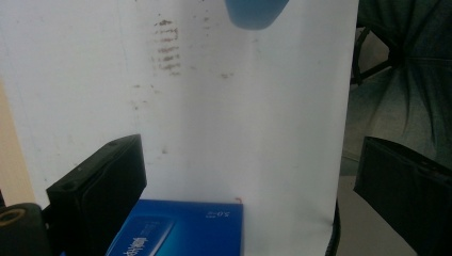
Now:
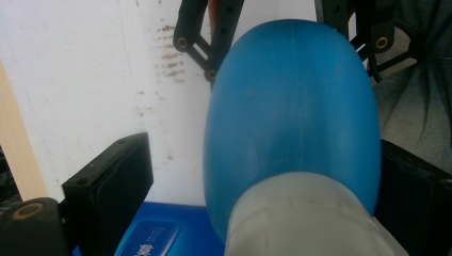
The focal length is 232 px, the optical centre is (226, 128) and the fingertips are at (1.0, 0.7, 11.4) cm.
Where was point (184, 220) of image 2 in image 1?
[179, 215]
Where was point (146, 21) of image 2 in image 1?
[144, 16]
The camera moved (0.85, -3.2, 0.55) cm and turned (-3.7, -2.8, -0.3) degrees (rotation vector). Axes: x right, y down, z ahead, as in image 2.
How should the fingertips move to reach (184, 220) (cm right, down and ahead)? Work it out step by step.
Same point in image 1: (179, 215)
Lens distortion: small
With the camera's turn undone = (179, 215) rotated by (3.7, 2.8, 0.3) degrees = (191, 197)
Shift in y = 197 - 220 = -23 px
Pixels from centre = 197 - 128 = 69 px
Depth = (focal length * move down - pixels from centre * move ahead) / shift = (232 * (-3.2) - 69 * 0.55) / (-23) = (-742.4 - 37.95) / (-23) = -780.35 / (-23) = 33.9 cm
Right of the camera = (x - centre x) * depth / focal length = (184 - 226) * 33.9 / 232 = -6.1 cm
Down from the camera = (y - centre y) * depth / focal length = (220 - 128) * 33.9 / 232 = 13.4 cm
Offset = (right, down, depth) - fingertips = (-6.1, 13.4, 33.9) - (1.0, 0.7, 11.4) = (-7.1, 12.7, 22.5) cm
Is that point where the fingertips would close? no
